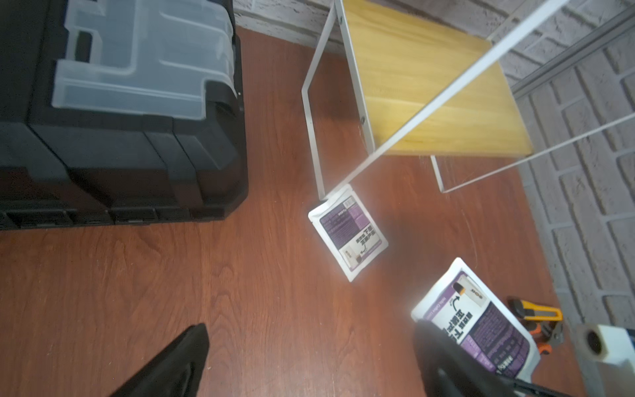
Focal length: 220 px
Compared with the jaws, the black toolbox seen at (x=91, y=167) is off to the left.
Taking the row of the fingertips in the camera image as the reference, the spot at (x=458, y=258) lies above it.
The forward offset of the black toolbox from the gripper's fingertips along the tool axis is 7.0 centimeters.
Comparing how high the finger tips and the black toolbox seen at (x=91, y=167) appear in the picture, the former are lower.
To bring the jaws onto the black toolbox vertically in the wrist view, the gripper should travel 4.5 centimeters up.
